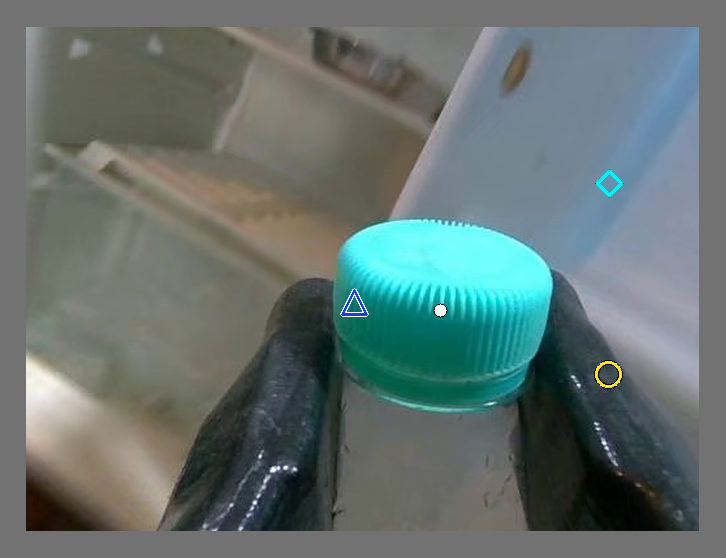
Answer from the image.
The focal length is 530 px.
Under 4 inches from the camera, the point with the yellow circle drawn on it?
Yes
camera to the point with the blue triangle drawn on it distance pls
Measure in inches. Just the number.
2.7
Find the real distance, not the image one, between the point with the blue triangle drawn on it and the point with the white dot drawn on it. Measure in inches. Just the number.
0.5
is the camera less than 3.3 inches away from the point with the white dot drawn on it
Yes
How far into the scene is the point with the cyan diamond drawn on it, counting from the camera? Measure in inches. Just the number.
7.4
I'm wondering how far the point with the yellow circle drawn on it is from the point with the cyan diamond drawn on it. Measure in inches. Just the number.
5.7
